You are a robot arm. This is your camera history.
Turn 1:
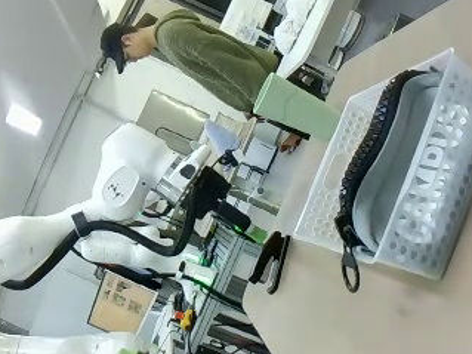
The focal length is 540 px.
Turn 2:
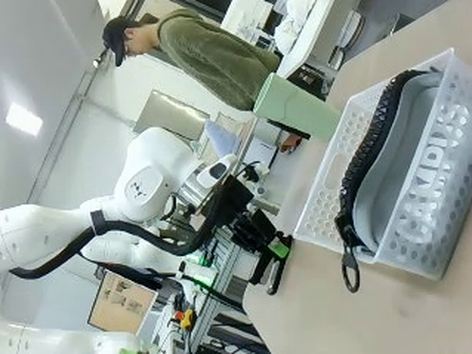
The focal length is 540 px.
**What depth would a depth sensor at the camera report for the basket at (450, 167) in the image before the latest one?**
I'd estimate 0.46m.

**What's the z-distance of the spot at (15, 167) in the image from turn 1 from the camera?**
I'd estimate 4.27m.

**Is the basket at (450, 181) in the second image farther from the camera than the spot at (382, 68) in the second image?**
nope

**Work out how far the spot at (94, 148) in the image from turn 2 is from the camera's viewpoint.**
About 5.04m.

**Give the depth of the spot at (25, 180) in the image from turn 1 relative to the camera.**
Approximately 4.70m.

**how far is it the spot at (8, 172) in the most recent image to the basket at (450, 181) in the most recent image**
My estimate is 4.23m.

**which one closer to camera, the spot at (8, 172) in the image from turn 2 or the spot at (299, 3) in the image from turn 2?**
The spot at (299, 3) in the image from turn 2, by the look of it.

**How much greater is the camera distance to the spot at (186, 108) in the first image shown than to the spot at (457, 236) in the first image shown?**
Approximately 4.70m.

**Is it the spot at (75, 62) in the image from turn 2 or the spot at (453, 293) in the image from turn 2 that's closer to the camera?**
The spot at (453, 293) in the image from turn 2 is closer to the camera.

